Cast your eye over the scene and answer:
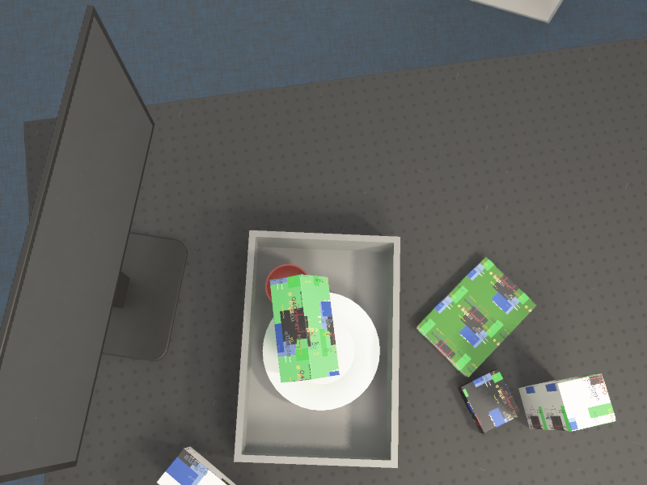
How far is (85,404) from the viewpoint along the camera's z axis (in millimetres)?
1042

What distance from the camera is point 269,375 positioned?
3.799ft

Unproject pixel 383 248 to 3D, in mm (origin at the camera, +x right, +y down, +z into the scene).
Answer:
(107, 11, 1216)

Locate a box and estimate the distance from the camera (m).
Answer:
[568,403], 0.998 m

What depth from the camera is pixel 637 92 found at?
1.34 m

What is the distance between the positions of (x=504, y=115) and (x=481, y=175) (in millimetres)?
135

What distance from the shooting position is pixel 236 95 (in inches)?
51.74

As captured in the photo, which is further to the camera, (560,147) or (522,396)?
(560,147)

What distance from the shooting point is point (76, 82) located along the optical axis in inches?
32.55

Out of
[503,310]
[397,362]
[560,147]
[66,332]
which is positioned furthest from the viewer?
[560,147]

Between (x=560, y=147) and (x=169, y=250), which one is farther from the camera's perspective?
(x=560, y=147)

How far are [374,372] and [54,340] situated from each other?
518 millimetres

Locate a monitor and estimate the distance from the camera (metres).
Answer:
(82,266), 0.942 metres

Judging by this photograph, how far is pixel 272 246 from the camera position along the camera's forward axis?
1230 mm

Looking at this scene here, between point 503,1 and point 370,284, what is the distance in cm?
156.0

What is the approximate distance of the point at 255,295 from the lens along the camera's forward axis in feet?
3.99

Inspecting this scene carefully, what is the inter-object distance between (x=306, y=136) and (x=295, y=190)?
0.11 metres

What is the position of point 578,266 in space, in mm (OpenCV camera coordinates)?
(467, 44, 1248)

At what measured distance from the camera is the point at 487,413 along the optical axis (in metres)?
1.15
